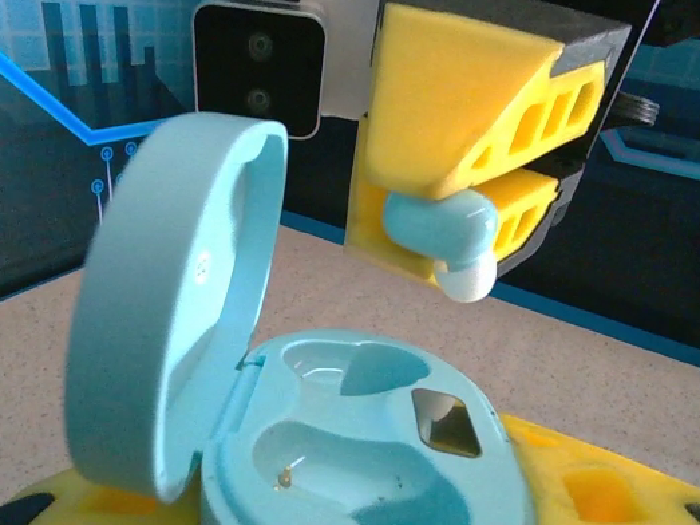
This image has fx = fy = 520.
Query: Okay, how far behind the spot at (0, 516) does the teal earbud near (446, 235) sit? Tell me briefly.
Result: Close to 3.2 cm.
Query: Do you think the case near (372, 497) or the spot at (39, 72) is closer to the camera? Answer in a sentence.
Result: The closer one is the case near (372, 497).
Query: What distance separates the spot at (672, 465) from the camera? Answer in a sentence.
Result: Its depth is about 45.9 cm.
Query: Distance, the spot at (252, 399) to the spot at (0, 516)? Tell me briefly.
Result: roughly 3.0 cm
